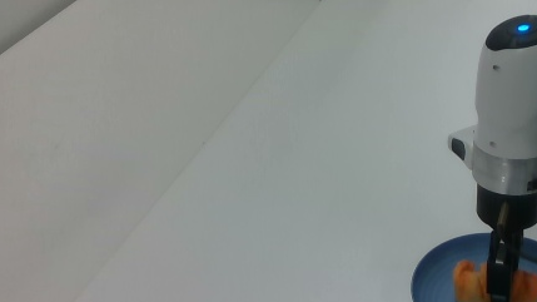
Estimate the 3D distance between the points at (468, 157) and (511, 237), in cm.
10.4
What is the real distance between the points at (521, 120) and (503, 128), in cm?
2.1
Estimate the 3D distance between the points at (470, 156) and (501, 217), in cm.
7.7
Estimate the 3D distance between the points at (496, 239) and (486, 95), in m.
0.183
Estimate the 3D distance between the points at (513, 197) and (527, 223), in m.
0.034
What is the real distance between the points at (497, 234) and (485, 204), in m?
0.038
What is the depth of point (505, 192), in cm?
82.6
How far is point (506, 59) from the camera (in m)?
0.749
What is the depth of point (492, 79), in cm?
76.7
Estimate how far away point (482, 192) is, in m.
0.859
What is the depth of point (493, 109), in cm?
78.1
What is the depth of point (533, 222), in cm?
86.1
